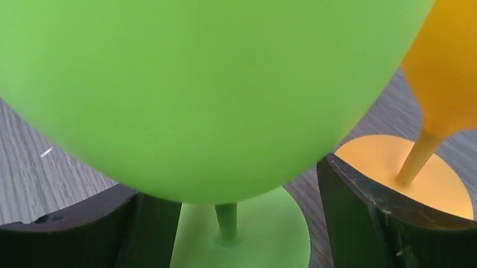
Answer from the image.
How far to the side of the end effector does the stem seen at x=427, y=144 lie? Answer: It comes to 7.5 cm to the right.
